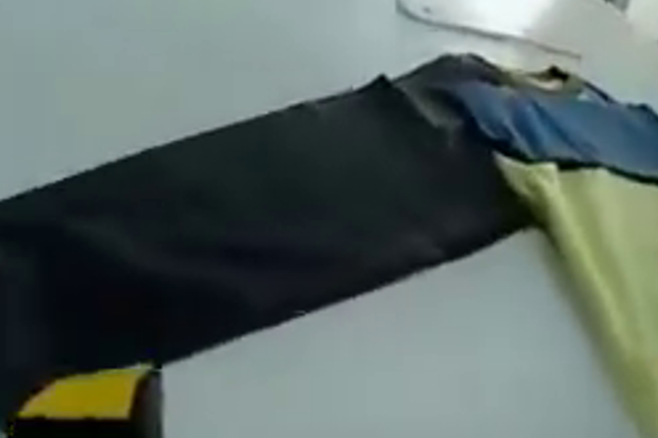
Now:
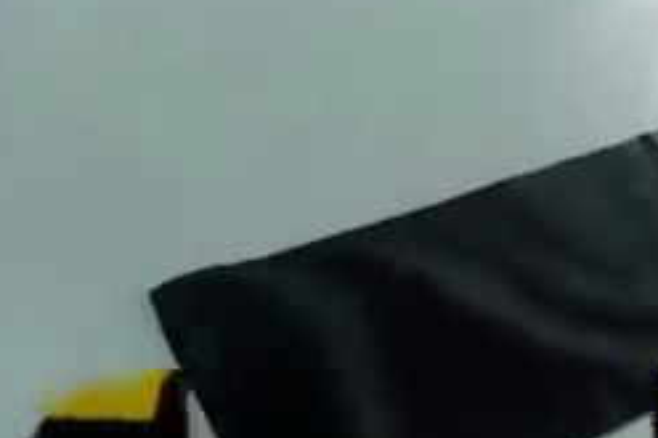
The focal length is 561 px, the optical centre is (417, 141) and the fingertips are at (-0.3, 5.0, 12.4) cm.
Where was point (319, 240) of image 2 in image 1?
[22, 193]
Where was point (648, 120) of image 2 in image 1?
[314, 91]
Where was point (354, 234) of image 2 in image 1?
[46, 189]
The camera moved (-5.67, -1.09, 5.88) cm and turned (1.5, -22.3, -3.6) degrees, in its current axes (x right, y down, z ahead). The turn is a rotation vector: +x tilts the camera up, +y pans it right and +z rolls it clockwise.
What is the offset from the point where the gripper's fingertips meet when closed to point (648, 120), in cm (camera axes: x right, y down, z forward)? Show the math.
Match in image 1: (314, 91)
Lens distortion: too large to triangulate
Depth ≈ 30.5 cm
Right of the camera ≈ 13.4 cm
Down from the camera ≈ -1.2 cm
Offset = (right, down, depth) - fingertips = (13.4, -1.2, 30.5) - (-0.3, 5.0, 12.4) = (13.7, -6.2, 18.1) cm
Between the fingers? no
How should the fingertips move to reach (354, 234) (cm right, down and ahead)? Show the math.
Match in image 1: (46, 189)
Lens distortion: too large to triangulate
Depth ≈ 18.7 cm
Right of the camera = (x - centre x) * depth / focal length = (354 - 417) * 18.7 / 561 = -2.1 cm
Down from the camera = (y - centre y) * depth / focal length = (234 - 141) * 18.7 / 561 = 3.1 cm
Offset = (right, down, depth) - fingertips = (-2.1, 3.1, 18.7) - (-0.3, 5.0, 12.4) = (-1.8, -1.9, 6.3) cm
Between the fingers? no
